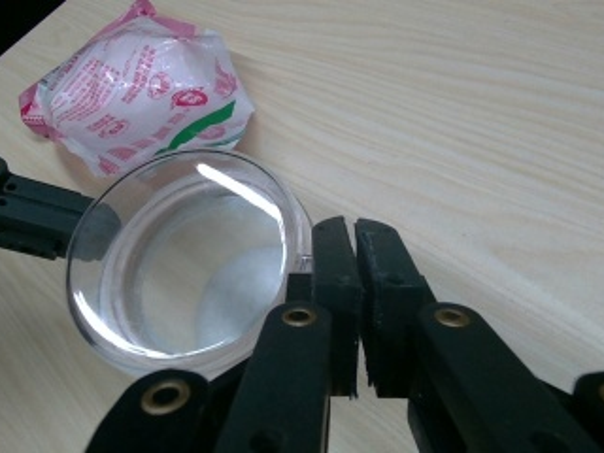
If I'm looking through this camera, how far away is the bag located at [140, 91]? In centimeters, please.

About 27.6 cm.

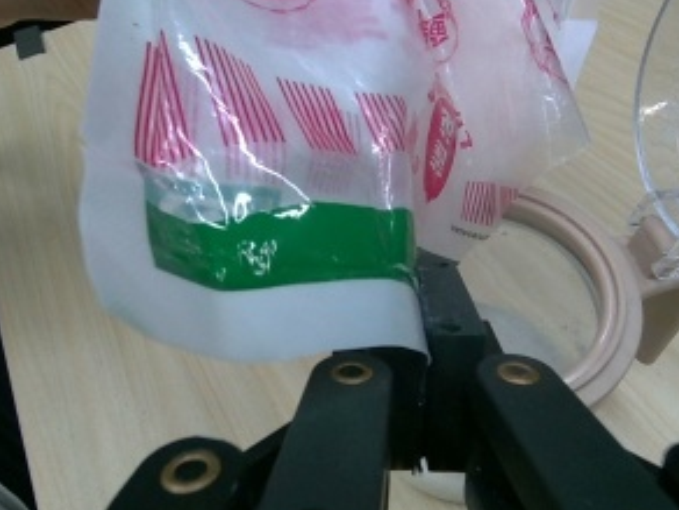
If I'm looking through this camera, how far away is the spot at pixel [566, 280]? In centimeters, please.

About 14.9 cm.

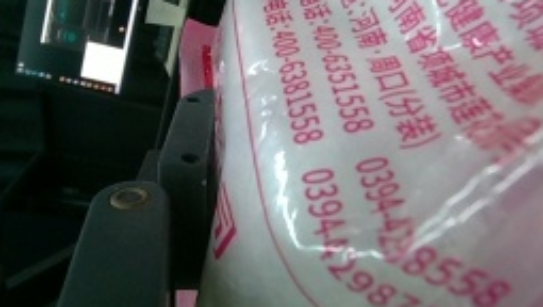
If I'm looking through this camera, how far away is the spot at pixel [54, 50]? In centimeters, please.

About 191.2 cm.

